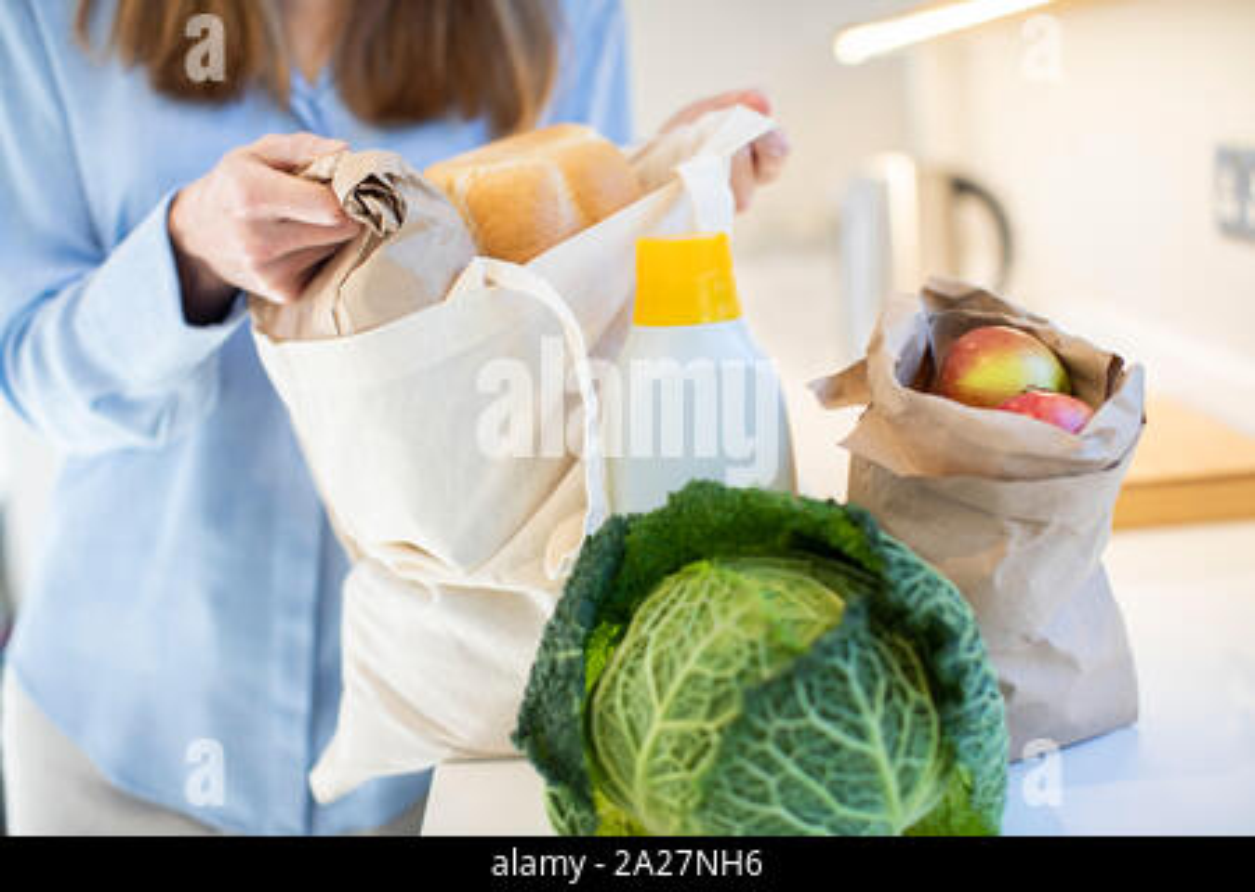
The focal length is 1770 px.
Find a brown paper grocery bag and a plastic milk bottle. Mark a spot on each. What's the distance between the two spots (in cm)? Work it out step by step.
Brown paper grocery bag: pixel (1002, 503), depth ≈ 91.9 cm
Plastic milk bottle: pixel (690, 383), depth ≈ 95.6 cm
Gap across the image ≈ 17.3 cm
Depth gap = 95.6 − 91.9 = 3.7 cm
Distance = √(gap across the image² + depth gap²) = √(17.3² + 3.7²) = 17.7 cm
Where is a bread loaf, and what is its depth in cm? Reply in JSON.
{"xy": [536, 188], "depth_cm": 104.5}
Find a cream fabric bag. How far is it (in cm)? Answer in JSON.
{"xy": [455, 494], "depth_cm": 97.4}
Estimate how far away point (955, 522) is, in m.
0.94
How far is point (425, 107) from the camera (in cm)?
137.2
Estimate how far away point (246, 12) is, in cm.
129.7
